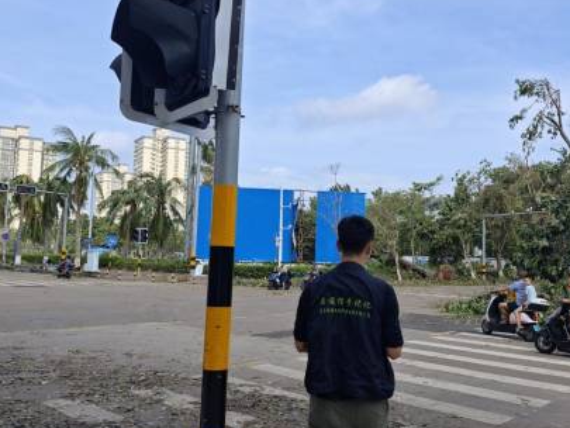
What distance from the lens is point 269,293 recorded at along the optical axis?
27.1m

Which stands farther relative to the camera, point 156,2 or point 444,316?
point 444,316

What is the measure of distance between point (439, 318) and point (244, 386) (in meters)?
11.1

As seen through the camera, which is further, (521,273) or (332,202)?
(332,202)

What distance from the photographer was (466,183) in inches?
1934

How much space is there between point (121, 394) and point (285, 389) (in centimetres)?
187

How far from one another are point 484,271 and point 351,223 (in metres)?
47.2

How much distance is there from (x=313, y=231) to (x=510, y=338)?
1692 inches

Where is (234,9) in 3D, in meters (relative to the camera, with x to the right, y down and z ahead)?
(-0.21, -0.87, 2.81)

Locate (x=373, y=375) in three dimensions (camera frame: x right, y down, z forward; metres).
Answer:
(0.40, 0.72, 2.88)

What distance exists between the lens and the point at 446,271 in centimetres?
5053

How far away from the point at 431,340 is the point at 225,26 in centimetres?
1119

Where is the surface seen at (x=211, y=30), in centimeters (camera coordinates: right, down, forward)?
(-31, -77, 278)

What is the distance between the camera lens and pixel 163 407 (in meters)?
6.71

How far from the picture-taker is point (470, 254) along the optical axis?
5280cm

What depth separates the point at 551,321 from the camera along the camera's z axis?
1132 cm

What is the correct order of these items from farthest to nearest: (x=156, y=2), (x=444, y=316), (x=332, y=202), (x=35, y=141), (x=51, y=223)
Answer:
(x=35, y=141)
(x=51, y=223)
(x=332, y=202)
(x=444, y=316)
(x=156, y=2)

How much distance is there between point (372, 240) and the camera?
3.03m

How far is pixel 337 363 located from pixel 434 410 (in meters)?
4.47

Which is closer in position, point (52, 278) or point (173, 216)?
point (52, 278)

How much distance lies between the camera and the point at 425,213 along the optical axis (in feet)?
175

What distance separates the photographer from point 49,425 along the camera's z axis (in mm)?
5907

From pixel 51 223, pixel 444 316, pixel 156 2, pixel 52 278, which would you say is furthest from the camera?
pixel 51 223
